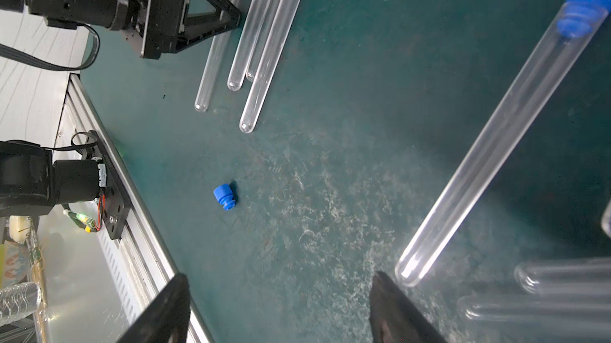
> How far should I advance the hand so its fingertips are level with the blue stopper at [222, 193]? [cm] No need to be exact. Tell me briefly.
Around 14 centimeters to go.
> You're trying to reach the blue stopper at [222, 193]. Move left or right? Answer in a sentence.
The answer is left.
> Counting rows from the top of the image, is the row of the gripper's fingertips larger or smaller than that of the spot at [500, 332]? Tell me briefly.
The row number is smaller for the gripper's fingertips.
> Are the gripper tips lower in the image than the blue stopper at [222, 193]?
Yes.
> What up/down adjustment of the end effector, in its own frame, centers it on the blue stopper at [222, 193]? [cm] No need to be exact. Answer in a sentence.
Move 7 centimeters down.
